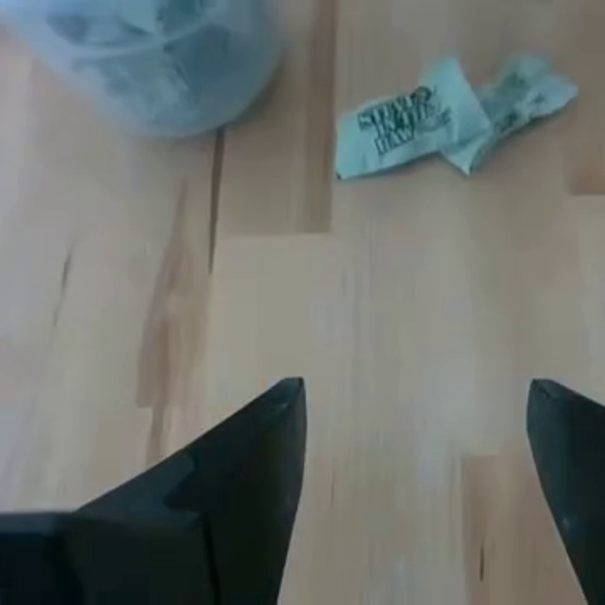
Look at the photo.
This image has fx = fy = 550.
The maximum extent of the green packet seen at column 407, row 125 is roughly 5.6 centimeters.
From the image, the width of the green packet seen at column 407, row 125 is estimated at 2.5 centimeters.
